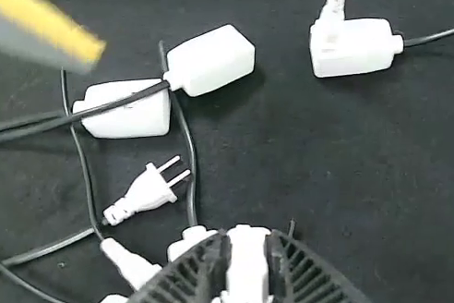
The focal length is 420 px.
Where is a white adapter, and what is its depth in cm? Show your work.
Position in the image: (352, 47)
Edges: (314, 73), (366, 18)
Apparent size = sqrt((366 - 314)^2 + (73 - 18)^2) = 76 px
Actual size ≈ 4.5 cm
Distance from the camera = focal length * actual size / apparent size = 420 * 4.5 / 76 = 24.9 cm
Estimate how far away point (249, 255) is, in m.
0.13
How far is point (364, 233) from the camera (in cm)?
22.7
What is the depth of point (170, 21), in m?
0.30
